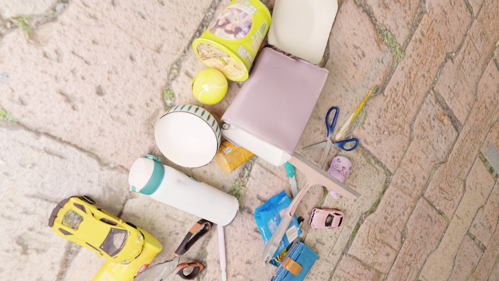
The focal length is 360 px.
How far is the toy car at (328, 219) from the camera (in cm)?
96.3
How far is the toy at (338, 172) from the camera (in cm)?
93.1
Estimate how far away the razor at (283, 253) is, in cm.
90.9
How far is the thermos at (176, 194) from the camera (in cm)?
67.8
